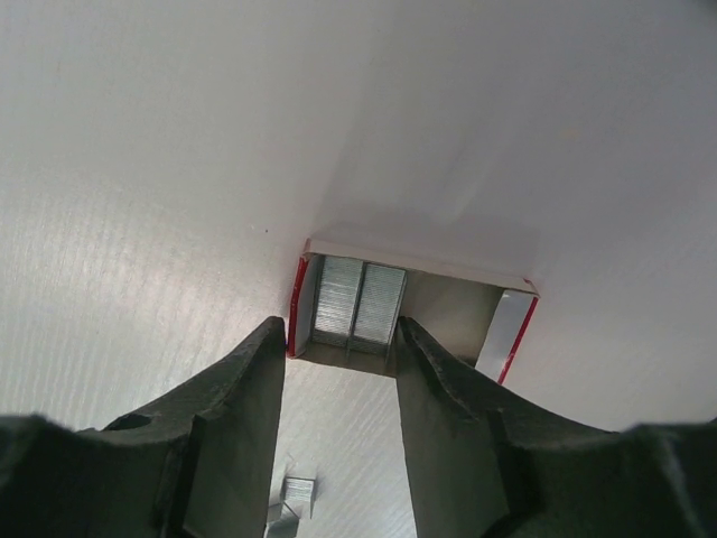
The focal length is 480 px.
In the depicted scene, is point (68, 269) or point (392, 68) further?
point (68, 269)

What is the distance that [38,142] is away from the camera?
13.4 cm

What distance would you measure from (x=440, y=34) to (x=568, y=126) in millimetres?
40

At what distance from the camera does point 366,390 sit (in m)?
0.167

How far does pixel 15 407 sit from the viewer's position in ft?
0.594

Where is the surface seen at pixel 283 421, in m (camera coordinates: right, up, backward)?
(-0.027, -0.056, -0.176)

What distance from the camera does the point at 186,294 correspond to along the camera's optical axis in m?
0.154

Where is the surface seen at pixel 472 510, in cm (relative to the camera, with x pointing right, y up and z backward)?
(1.5, -3.1, -6.3)

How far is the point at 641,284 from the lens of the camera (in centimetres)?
14.3

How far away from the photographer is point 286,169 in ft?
0.440

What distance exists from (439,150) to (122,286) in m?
0.108

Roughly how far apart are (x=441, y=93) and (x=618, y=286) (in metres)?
0.078

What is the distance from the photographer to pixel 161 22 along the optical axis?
11.9 cm

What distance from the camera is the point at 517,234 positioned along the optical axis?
13.9 centimetres

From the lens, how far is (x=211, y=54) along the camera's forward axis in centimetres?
12.2

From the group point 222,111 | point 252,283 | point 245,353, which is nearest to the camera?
point 245,353

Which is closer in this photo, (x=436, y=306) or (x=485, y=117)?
(x=485, y=117)

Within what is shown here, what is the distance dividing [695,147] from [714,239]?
28 mm

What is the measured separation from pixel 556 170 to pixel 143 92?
0.369 ft

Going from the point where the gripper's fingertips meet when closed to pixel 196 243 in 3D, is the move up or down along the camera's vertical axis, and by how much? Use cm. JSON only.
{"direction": "up", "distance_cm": 2.5}

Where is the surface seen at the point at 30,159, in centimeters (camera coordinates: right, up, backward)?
(-9.6, 3.2, -13.6)

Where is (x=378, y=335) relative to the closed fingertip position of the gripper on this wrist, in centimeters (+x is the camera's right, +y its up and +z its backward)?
(1.2, -0.4, -0.4)

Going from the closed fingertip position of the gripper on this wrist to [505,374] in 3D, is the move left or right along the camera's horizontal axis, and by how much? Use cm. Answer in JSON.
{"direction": "right", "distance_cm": 5.5}

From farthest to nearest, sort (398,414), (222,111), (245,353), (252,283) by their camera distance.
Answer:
(398,414)
(252,283)
(222,111)
(245,353)

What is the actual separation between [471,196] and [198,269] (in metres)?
0.085

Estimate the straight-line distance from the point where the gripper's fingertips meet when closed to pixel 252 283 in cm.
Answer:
3.0
